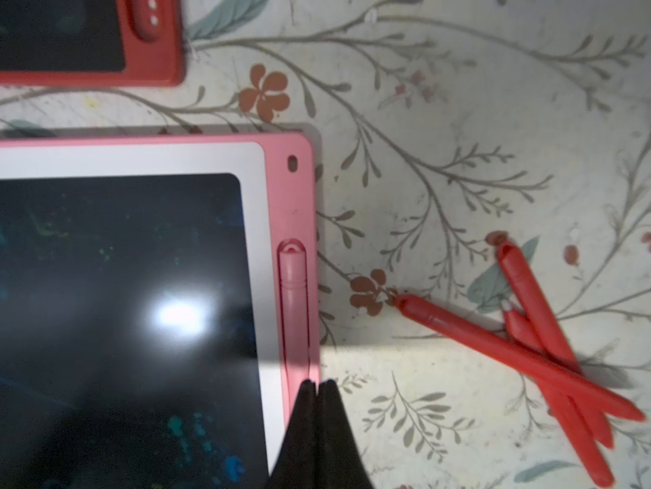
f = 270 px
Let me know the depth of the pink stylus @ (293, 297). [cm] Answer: about 10.0 centimetres
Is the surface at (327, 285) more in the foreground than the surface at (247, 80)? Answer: no
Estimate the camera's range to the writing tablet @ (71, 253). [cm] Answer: about 9.3 centimetres
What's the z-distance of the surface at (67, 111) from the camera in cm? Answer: about 8.4 centimetres
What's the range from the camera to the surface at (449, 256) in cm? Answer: about 10.3 centimetres
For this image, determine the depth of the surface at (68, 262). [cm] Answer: about 9.3 centimetres
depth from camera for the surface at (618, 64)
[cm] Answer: about 8.7 centimetres
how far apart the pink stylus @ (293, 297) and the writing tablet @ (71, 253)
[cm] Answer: about 7.7 centimetres
